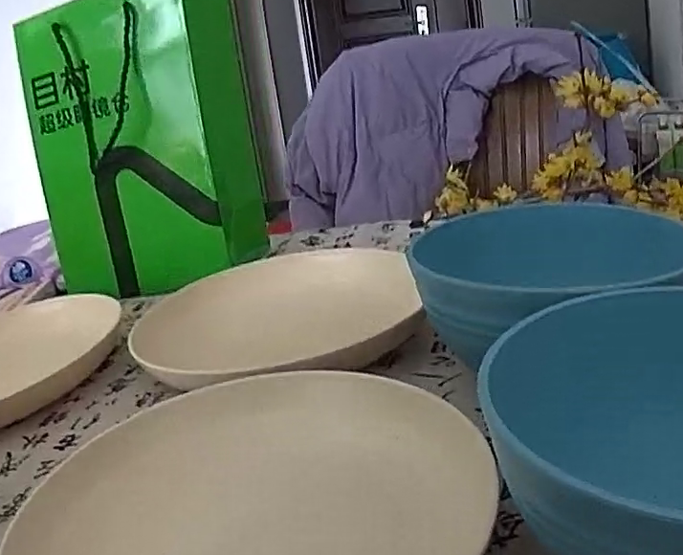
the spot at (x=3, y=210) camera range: 300 centimeters
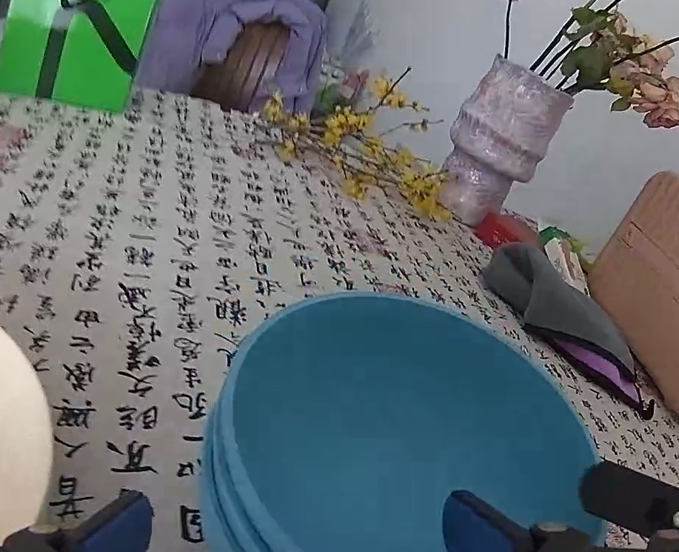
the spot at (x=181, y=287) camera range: 37 centimeters
